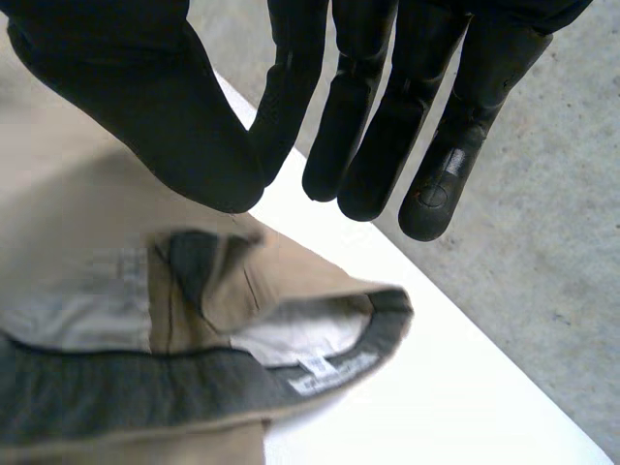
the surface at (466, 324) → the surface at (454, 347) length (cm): 9.3
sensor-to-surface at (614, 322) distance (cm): 58.5
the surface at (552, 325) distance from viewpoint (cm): 62.2
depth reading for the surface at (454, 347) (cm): 56.7
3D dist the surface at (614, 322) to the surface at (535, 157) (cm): 28.3
